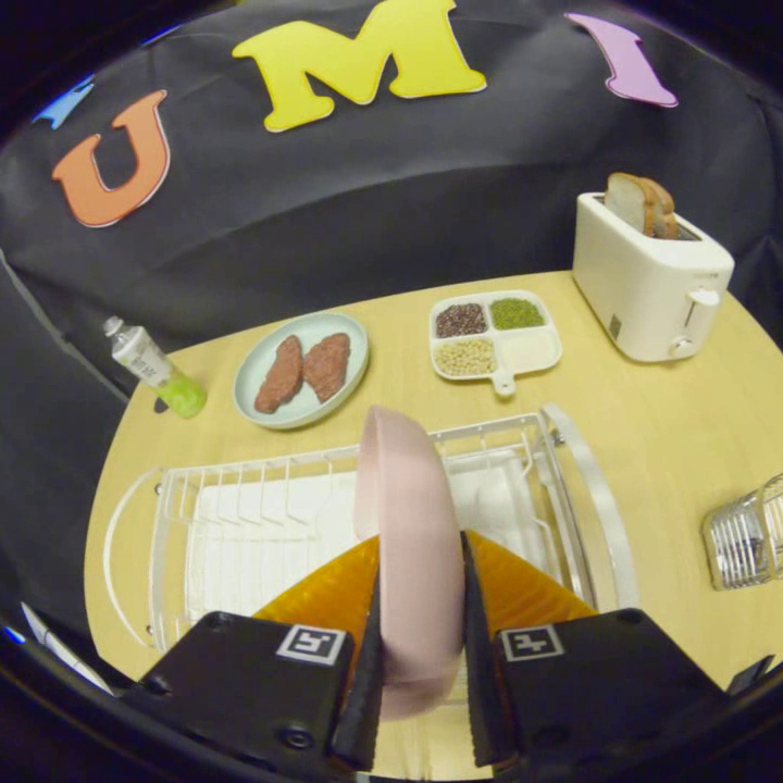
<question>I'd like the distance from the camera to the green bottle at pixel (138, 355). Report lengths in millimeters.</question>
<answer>334 millimeters.</answer>
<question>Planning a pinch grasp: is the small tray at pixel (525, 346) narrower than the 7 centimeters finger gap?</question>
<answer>No.</answer>
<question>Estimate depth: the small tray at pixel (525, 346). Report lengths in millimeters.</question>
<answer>414 millimeters.</answer>
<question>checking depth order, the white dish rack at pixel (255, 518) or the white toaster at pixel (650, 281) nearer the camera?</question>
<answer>The white toaster.</answer>
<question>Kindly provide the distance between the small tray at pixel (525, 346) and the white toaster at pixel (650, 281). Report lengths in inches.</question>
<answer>7.2 inches.</answer>
